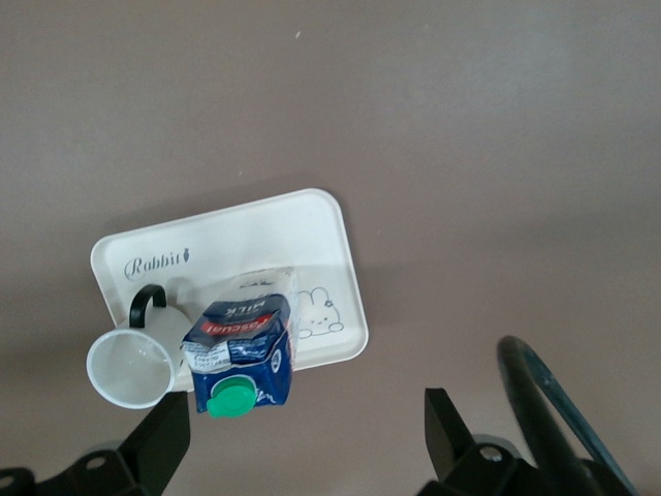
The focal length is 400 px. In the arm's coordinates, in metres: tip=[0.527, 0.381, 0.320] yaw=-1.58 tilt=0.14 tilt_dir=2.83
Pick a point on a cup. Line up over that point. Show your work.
Cup: at (136, 359)
Spot straight below the gripper: (332, 232)
Error right in the picture ≈ -0.244 m
Error up in the picture ≈ -0.152 m
Picture right, in the arm's axes = (cos(yaw), sin(yaw)) = (cos(-1.58), sin(-1.58)) = (-0.009, -1.000)
Picture up, in the arm's axes = (-sin(yaw), cos(yaw)) = (1.000, -0.009)
Move = error right × picture right + error up × picture up = -0.244 × (-0.009, -1.000) + (-0.152) × (1.000, -0.009) = (-0.150, 0.245) m
Goal = tip + move = (0.527, 0.381) + (-0.150, 0.245) = (0.377, 0.626) m
Distance to move = √((-0.150)² + 0.245²) = 0.287 m
Lined up before the move (within 0.02 m)? 0.287 ≥ 0.02, so no
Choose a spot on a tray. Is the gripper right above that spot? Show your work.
Tray: at (189, 253)
Spot straight below the gripper: (332, 232)
Error right in the picture ≈ -0.172 m
Error up in the picture ≈ -0.024 m
Picture right, in the arm's axes = (cos(yaw), sin(yaw)) = (cos(-1.58), sin(-1.58)) = (-0.009, -1.000)
Picture up, in the arm's axes = (-sin(yaw), cos(yaw)) = (1.000, -0.009)
Move = error right × picture right + error up × picture up = -0.172 × (-0.009, -1.000) + (-0.024) × (1.000, -0.009) = (-0.022, 0.172) m
Goal = tip + move = (0.527, 0.381) + (-0.022, 0.172) = (0.505, 0.553) m
Distance to move = √((-0.022)² + 0.172²) = 0.173 m
Lined up (within 0.02 m)? 0.173 ≥ 0.02, so no
